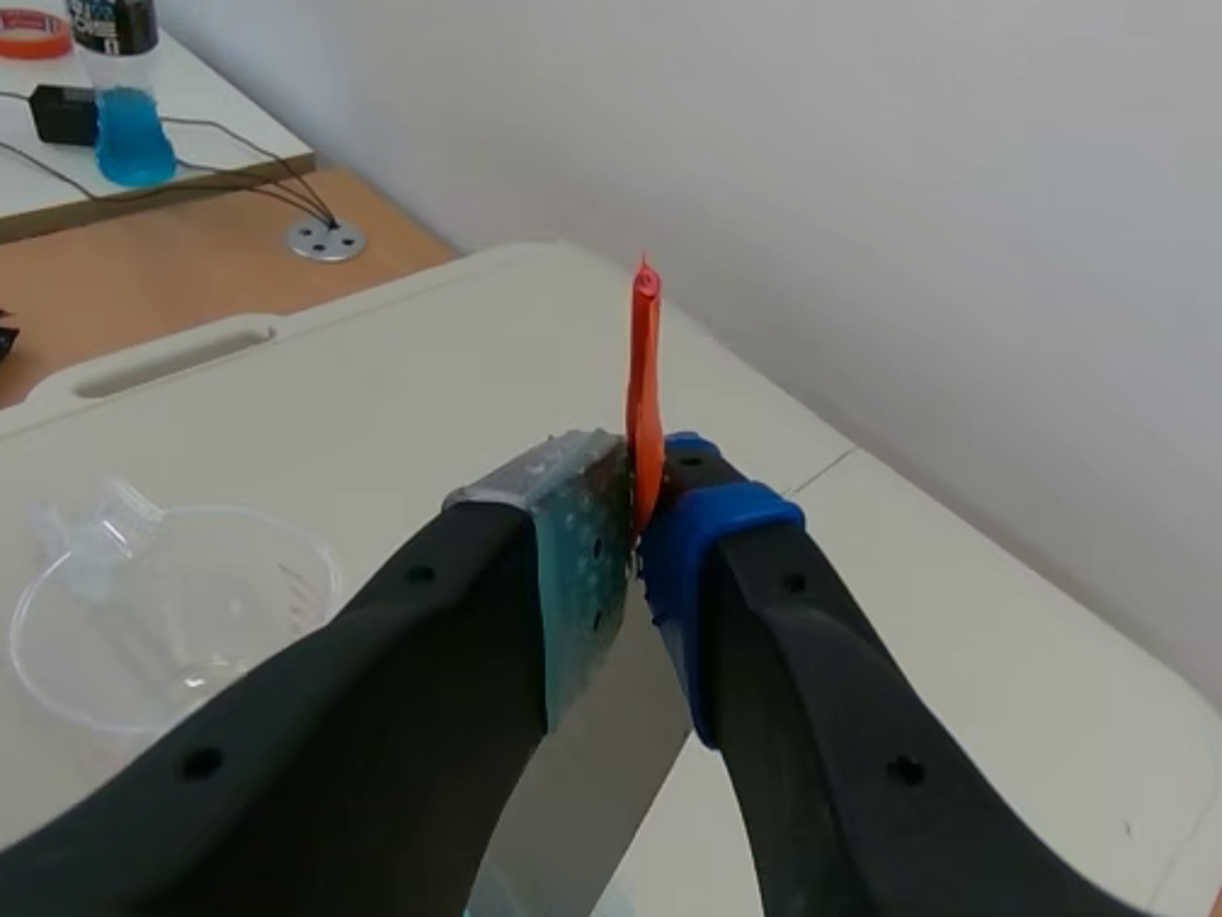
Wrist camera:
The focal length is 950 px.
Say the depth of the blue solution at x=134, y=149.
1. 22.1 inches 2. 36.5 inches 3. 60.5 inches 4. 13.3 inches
2
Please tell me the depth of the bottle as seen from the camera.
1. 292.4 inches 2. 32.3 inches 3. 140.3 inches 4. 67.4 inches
2
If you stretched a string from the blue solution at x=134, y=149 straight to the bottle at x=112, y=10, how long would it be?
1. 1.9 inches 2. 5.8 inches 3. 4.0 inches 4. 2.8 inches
2
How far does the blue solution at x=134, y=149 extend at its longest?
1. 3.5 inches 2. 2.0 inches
1
